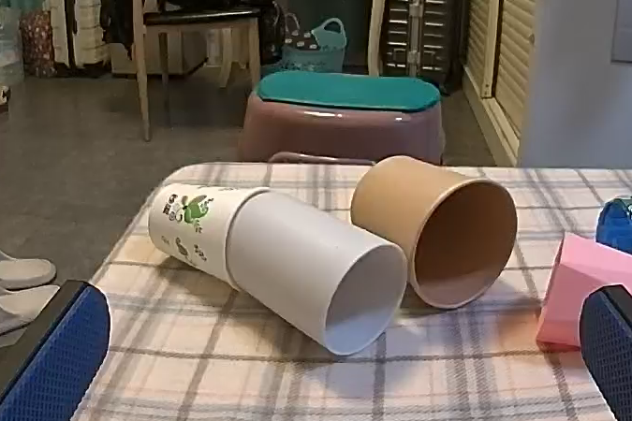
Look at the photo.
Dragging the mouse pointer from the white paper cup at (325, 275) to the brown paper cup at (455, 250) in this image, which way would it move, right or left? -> right
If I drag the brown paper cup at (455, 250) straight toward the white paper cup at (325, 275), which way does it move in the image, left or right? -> left
